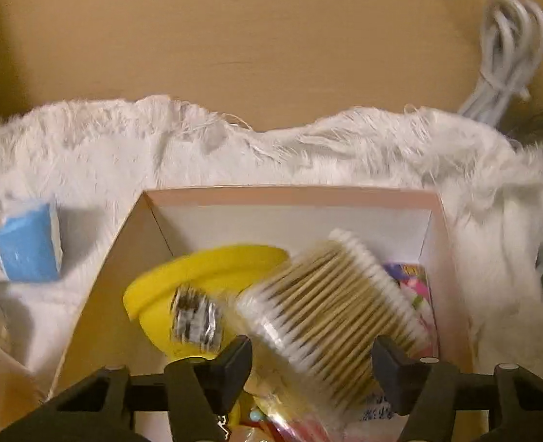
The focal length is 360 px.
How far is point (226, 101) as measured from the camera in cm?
29.8

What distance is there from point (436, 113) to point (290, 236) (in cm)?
13.9

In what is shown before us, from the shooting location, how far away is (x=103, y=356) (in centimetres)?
18.2

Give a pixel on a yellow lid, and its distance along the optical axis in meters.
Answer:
[210,270], 0.169 meters

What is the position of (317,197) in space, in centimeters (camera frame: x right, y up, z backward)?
(2.8, 1.5, -22.4)

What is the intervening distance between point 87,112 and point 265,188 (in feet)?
0.645

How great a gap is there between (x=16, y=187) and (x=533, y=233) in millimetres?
430

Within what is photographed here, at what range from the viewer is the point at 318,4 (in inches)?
9.25

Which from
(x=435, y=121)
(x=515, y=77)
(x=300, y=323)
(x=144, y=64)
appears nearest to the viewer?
(x=300, y=323)

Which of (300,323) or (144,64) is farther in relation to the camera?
(144,64)

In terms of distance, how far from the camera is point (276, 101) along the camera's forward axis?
291 mm

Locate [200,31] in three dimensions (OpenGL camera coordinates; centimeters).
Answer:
(-6.0, 15.2, -26.2)

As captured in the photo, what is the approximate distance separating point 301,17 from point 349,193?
0.464ft

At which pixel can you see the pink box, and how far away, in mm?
(288, 197), 227 mm

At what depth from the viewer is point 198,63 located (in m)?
0.281

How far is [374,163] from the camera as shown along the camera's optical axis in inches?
10.15

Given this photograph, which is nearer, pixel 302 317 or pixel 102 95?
pixel 302 317

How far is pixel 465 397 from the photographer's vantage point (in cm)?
7.2

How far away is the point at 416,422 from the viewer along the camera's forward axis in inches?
2.34
